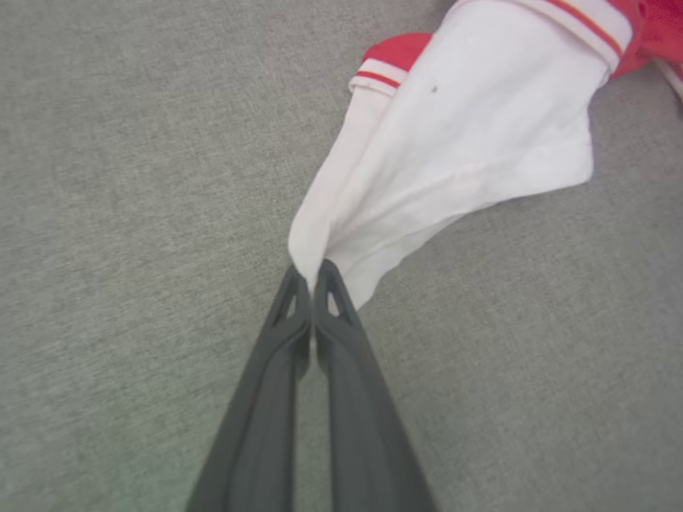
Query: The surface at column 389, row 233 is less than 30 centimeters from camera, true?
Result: Yep
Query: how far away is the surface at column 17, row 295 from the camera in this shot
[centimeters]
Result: Approx. 11.8 centimeters
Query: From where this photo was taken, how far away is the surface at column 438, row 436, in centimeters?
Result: Approx. 12.9 centimeters
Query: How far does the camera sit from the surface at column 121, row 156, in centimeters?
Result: Approx. 13.7 centimeters
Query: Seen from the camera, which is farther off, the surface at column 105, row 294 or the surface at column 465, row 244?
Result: The surface at column 465, row 244
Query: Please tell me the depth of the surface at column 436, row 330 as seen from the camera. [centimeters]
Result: Approx. 13.6 centimeters
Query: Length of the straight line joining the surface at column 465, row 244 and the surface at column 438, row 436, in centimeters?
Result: Approx. 7.4 centimeters
